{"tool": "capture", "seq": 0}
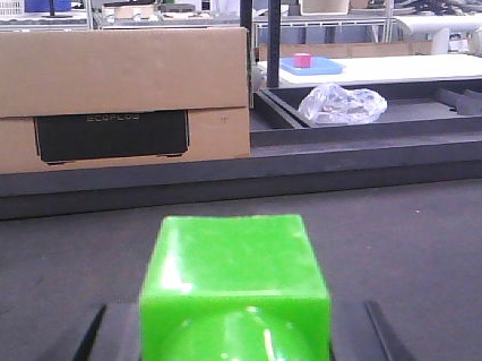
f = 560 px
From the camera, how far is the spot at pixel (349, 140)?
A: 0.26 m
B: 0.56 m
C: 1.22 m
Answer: C
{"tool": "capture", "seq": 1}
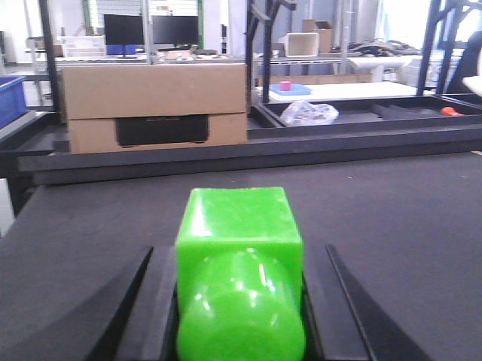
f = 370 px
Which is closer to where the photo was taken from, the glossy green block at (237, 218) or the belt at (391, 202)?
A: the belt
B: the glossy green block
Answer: B
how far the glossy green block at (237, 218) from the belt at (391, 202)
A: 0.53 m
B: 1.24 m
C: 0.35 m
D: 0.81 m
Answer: D
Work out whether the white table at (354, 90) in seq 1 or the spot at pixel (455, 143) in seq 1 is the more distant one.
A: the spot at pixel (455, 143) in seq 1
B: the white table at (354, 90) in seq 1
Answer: B
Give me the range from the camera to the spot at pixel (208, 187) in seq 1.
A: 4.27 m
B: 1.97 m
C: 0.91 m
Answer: C
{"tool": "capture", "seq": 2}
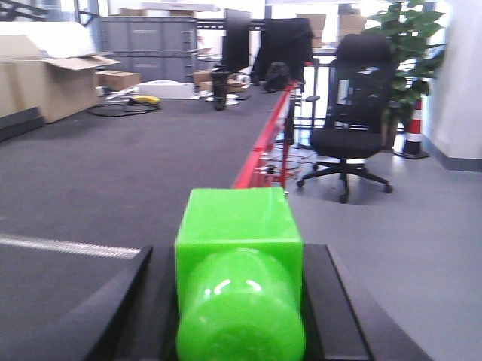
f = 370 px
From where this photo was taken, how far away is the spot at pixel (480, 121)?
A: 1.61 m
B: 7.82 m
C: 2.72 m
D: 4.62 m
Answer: C
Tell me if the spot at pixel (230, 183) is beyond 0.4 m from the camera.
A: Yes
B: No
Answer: A
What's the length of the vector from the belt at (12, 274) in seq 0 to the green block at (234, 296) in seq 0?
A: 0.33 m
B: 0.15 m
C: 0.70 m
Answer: C
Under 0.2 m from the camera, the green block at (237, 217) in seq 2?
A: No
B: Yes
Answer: B
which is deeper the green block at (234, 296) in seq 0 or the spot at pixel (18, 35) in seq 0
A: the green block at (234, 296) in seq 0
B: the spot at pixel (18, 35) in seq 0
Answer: B
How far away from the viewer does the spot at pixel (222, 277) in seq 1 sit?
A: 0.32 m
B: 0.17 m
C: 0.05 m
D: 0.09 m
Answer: D
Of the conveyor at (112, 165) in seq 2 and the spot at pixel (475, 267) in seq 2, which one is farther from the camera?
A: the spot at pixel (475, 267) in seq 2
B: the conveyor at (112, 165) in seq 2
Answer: A
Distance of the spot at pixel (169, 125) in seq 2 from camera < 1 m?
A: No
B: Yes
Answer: A
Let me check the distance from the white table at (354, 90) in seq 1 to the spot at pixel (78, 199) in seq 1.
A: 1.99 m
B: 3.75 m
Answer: A
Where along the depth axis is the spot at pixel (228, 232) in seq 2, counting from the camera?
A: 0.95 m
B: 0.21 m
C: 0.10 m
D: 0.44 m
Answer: C
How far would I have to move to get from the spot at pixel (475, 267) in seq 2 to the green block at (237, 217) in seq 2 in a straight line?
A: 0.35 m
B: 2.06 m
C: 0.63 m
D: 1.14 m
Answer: B
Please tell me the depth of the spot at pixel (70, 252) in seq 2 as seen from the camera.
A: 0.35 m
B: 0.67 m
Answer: B
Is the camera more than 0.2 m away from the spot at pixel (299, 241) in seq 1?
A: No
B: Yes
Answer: A
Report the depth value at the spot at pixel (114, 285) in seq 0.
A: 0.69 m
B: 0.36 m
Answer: A
